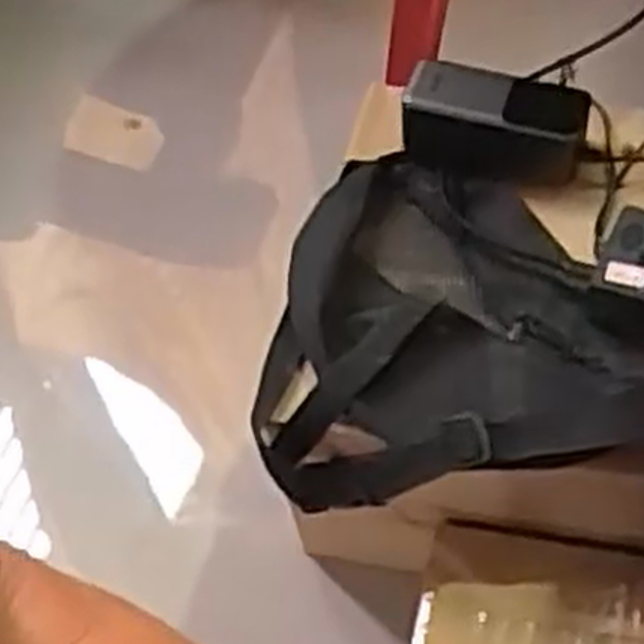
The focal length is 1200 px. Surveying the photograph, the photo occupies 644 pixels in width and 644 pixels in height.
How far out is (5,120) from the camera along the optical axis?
1.638m

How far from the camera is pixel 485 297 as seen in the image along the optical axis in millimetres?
820

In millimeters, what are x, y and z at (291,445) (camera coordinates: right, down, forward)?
(-18, 78, 774)

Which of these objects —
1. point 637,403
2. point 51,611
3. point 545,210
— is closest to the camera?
point 51,611

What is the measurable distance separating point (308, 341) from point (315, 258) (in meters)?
0.073

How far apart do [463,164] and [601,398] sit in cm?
21.9

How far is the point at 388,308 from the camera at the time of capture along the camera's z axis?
0.795 m

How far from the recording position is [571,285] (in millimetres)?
798

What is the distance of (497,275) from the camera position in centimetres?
81.9

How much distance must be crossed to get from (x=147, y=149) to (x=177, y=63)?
232 mm

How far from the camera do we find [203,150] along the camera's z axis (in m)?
1.676

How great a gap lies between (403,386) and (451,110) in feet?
0.689

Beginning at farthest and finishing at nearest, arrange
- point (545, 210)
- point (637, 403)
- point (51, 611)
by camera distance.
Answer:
point (545, 210) → point (637, 403) → point (51, 611)

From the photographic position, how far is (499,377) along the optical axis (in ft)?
2.546

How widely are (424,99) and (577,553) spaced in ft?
1.085

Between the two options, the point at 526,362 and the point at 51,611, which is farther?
the point at 526,362

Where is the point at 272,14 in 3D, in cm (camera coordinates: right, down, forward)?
(-5.8, -36.0, 139.1)

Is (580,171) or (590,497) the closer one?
(590,497)

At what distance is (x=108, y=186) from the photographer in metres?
1.770

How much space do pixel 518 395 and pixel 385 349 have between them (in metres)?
0.092

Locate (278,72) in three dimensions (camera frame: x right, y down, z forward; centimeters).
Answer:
(-5.4, -31.2, 149.3)

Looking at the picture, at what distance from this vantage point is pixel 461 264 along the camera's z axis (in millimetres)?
827
